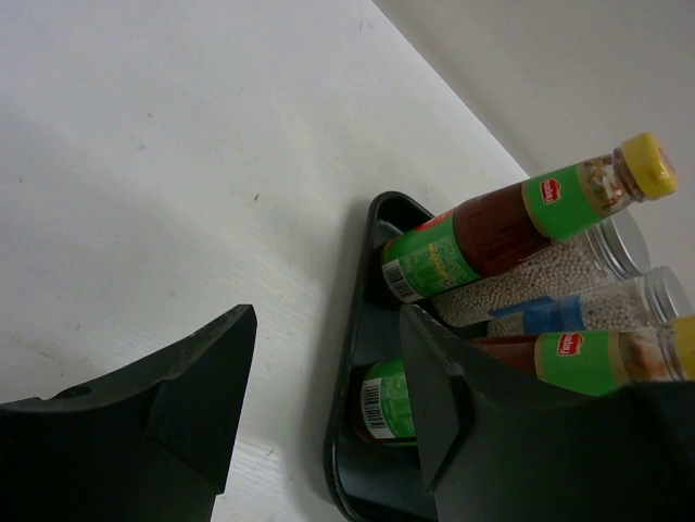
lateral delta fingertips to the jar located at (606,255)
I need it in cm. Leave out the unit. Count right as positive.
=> +17
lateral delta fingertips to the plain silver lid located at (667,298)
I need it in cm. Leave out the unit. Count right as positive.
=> +24
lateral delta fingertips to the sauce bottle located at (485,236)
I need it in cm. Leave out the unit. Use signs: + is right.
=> +9
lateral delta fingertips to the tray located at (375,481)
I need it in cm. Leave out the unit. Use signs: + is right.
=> +3
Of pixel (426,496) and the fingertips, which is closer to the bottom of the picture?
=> pixel (426,496)
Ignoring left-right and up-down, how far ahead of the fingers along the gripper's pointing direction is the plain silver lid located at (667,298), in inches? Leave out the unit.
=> 3
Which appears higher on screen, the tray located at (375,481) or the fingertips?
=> the fingertips
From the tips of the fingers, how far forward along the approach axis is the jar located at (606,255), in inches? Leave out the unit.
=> 4
